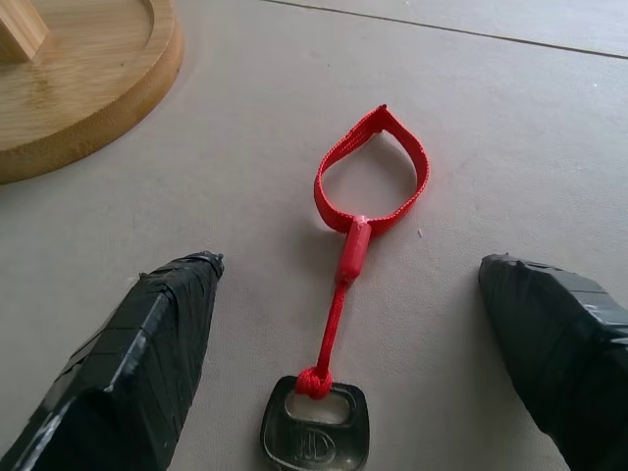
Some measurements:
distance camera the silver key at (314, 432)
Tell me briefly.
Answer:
That's 0.081 m.
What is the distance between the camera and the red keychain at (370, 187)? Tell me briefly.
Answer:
The red keychain at (370, 187) sits about 0.121 m away.
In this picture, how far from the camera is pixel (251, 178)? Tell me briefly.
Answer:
Looks like 0.125 m.
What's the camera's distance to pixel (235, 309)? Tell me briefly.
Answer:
Depth: 0.101 m.
